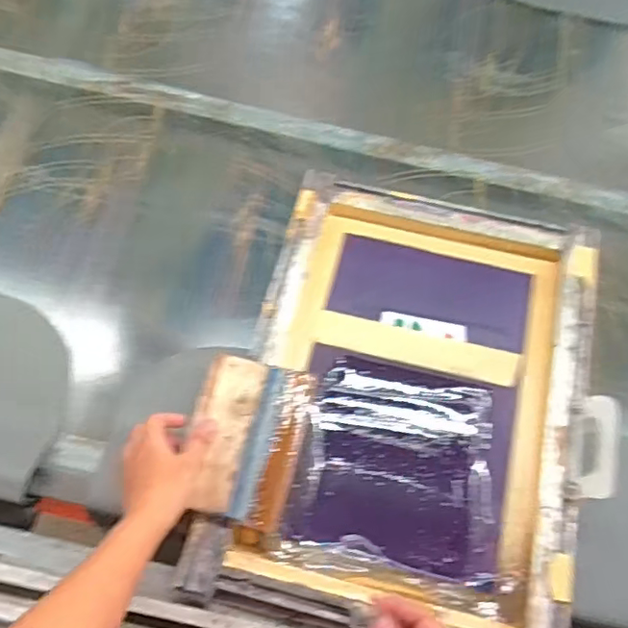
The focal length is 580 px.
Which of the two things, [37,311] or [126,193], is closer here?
[37,311]

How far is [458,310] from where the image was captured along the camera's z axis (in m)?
0.77

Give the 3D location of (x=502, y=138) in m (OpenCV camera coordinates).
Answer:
(0.291, -0.270, 0.941)

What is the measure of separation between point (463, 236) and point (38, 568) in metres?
0.64

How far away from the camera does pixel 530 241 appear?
0.80 meters

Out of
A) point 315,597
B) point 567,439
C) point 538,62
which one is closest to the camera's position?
point 315,597

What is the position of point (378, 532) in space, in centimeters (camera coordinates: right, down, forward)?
(7.2, 24.5, 64.0)

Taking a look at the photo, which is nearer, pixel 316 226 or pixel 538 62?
pixel 316 226

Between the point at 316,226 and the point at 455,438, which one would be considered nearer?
the point at 455,438

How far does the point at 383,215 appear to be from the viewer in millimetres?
782

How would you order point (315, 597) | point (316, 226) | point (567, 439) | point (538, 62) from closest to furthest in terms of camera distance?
point (315, 597)
point (567, 439)
point (316, 226)
point (538, 62)

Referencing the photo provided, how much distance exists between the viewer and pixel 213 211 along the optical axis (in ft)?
2.65

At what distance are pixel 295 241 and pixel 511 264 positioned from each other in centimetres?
28.4

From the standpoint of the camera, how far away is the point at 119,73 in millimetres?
886

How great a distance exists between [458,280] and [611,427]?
0.26 m

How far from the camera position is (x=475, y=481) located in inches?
26.08

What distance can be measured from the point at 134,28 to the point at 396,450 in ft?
2.48

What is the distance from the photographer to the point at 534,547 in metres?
0.61

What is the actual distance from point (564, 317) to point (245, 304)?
15.69 inches

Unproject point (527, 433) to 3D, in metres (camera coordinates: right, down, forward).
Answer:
(0.250, 0.141, 0.685)

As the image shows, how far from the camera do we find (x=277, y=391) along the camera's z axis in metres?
0.66

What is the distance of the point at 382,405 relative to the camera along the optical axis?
70.7 cm

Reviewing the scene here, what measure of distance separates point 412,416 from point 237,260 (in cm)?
30.6
